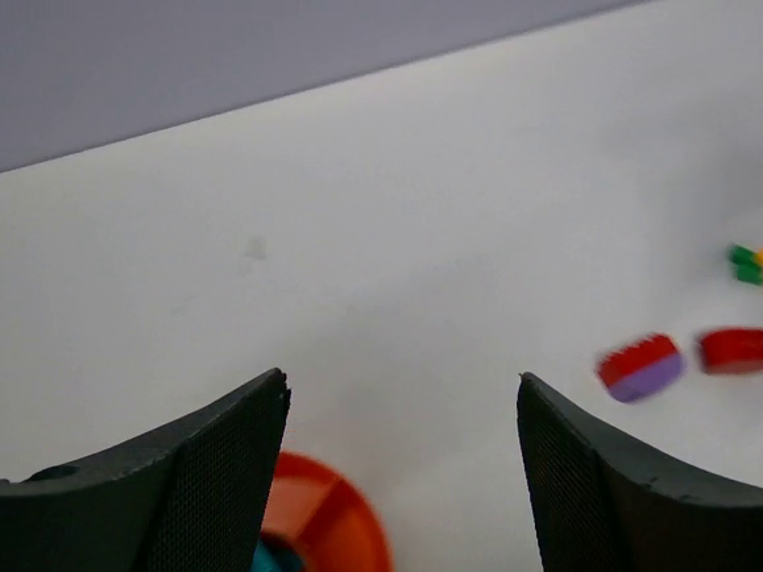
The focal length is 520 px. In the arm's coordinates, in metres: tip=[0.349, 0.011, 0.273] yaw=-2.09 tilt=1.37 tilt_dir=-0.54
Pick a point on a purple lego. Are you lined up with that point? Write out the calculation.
Purple lego: pixel (649, 381)
Spot straight below the gripper: (376, 509)
Error right in the image ≈ 0.219 m
Error up in the image ≈ 0.100 m
Image right, in the arm's axes = (cos(yaw), sin(yaw)) = (cos(-2.09), sin(-2.09)) = (-0.496, -0.868)
Image up, in the arm's axes = (-sin(yaw), cos(yaw)) = (0.868, -0.496)
Move = error right · image right + error up · image up = 0.219 · (-0.496, -0.868) + 0.100 · (0.868, -0.496) = (-0.022, -0.240) m
Goal = tip + move = (0.349, 0.011) + (-0.022, -0.240) = (0.327, -0.229) m
Distance to move = √((-0.022)² + (-0.240)²) = 0.241 m
Lined up (within 0.02 m)? 0.241 ≥ 0.02, so no
